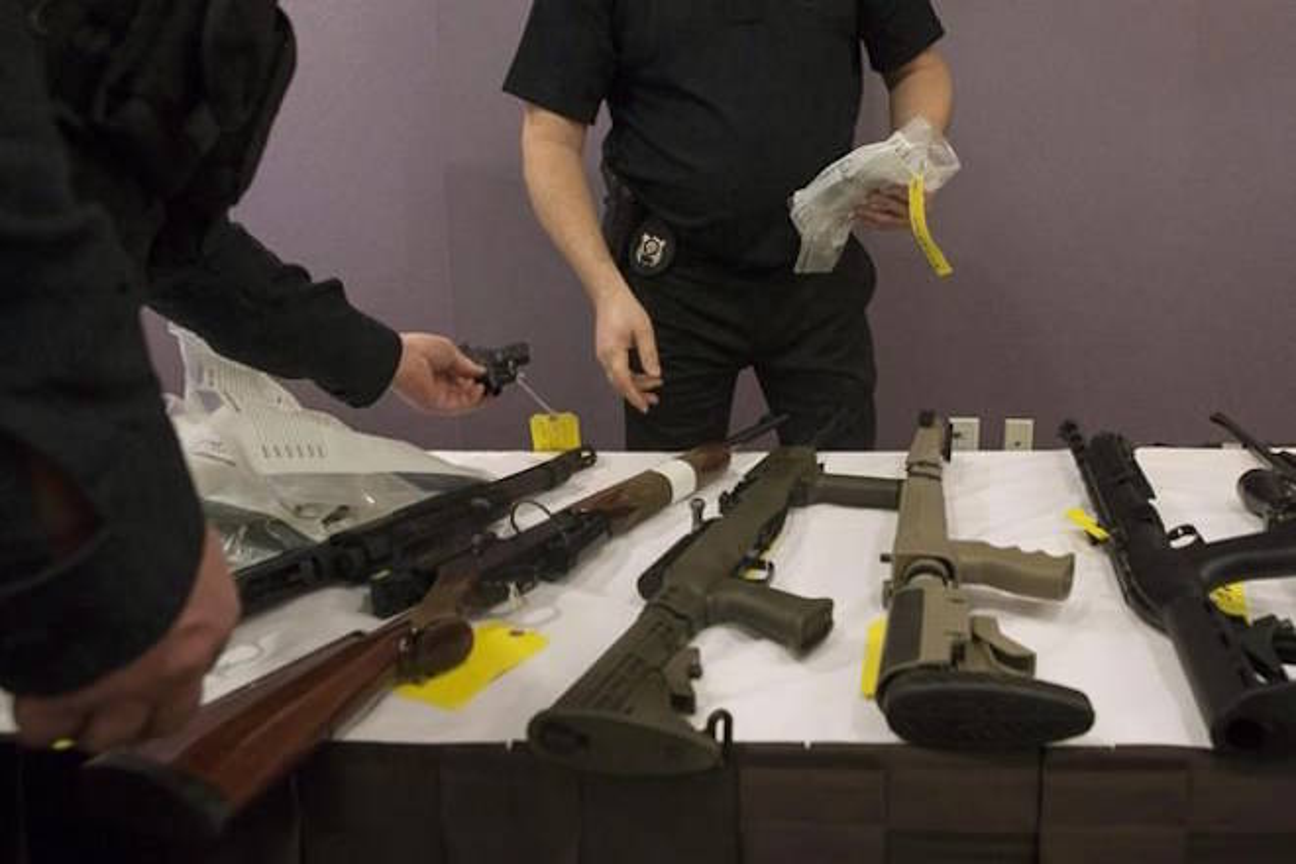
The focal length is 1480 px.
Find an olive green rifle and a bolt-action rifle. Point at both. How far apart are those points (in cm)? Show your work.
Olive green rifle: pixel (688, 607), depth: about 137.7 cm
Bolt-action rifle: pixel (368, 666), depth: about 125.8 cm
Difference in the image plane: about 27.7 cm
Depth difference = 137.7 - 125.8 = 11.9 cm
Distance = sqrt(difference in the image plane^2 + depth difference^2) = sqrt(27.7^2 + 11.9^2) = 30.1 cm
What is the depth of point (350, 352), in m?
1.613
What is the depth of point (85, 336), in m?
0.901
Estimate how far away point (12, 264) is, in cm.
88.3
